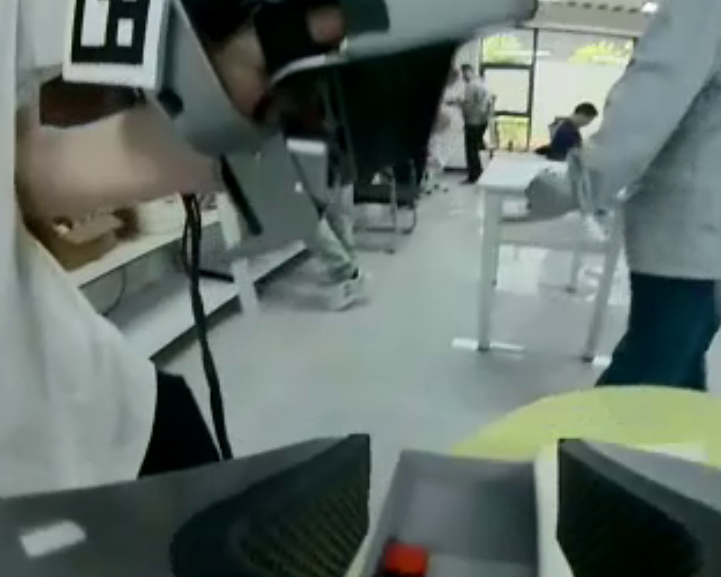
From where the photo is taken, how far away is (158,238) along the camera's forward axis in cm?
154.1

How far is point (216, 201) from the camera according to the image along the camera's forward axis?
180.9cm

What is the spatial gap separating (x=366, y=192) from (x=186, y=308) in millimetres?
1387

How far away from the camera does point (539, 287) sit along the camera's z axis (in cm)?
192.0

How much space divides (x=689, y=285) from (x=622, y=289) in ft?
5.381

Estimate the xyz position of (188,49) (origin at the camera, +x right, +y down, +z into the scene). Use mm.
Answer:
(-67, -84, 112)

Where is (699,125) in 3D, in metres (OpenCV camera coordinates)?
(0.522, -0.266, 0.352)

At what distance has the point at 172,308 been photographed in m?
1.943

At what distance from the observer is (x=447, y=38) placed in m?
0.112

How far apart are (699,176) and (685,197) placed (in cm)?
4.3

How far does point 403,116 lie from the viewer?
0.165m

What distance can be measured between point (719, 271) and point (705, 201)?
136 millimetres

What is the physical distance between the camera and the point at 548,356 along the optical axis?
1.419m

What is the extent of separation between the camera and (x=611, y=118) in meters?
0.393

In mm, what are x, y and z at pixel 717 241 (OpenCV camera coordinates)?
(596, -76, 392)

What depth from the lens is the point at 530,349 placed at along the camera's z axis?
148.6cm

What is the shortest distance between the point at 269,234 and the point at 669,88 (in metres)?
0.558
